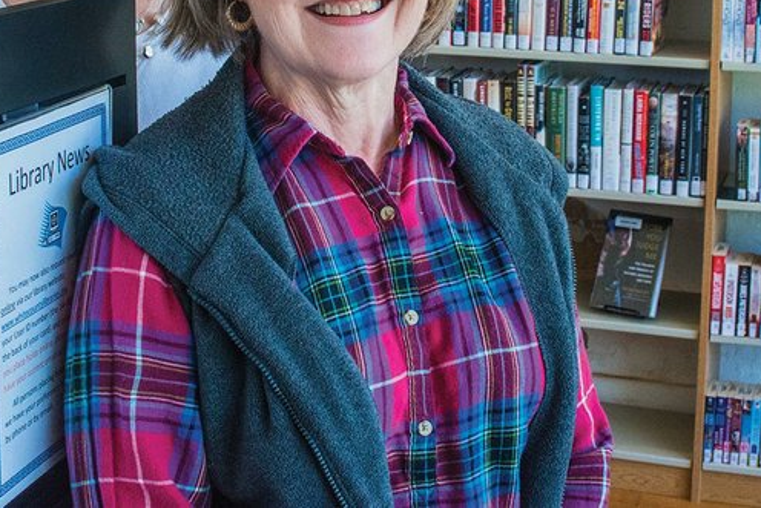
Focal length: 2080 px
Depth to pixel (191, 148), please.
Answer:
271 cm.
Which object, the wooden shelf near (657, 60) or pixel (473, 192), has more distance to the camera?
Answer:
The wooden shelf near (657, 60).
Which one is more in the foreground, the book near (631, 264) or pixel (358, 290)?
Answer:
Pixel (358, 290).
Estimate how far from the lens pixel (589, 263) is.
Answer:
507 cm.
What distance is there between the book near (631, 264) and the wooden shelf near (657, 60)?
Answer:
51 cm.
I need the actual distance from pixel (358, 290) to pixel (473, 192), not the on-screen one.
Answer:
22 cm.
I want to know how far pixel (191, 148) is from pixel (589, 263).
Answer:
252 cm.
